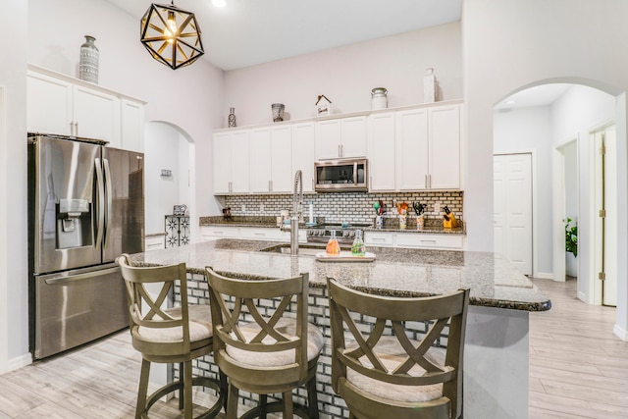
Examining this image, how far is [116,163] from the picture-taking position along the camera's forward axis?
10.2 ft

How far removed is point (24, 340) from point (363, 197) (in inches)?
148

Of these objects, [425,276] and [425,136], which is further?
[425,136]

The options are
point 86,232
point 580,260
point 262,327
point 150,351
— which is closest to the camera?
point 262,327

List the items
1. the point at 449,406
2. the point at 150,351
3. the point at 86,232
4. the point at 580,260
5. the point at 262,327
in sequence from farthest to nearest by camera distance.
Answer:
the point at 580,260 > the point at 86,232 > the point at 150,351 > the point at 262,327 > the point at 449,406

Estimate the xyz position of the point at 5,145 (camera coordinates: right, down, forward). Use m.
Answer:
(-2.33, -0.48, 2.45)

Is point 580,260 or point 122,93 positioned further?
point 580,260

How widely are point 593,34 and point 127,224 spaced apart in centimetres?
473

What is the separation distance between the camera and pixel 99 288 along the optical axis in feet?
9.80

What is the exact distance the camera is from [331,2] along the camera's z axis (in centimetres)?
359

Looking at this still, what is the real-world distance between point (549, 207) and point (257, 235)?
474cm

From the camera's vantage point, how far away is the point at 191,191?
193 inches

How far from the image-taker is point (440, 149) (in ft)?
12.5

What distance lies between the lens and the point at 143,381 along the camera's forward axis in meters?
1.64

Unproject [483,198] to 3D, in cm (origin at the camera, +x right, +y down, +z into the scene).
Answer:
(169, -11, 324)

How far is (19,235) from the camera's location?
2.53m

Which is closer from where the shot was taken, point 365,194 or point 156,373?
point 156,373

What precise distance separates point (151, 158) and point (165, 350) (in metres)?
4.70

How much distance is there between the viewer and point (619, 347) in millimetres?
2779

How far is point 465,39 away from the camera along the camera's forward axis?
131 inches

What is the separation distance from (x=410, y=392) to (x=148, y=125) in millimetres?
5692

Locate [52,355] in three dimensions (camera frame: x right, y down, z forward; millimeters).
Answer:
(-2177, 1217, 2703)

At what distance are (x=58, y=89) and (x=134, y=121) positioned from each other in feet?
2.47
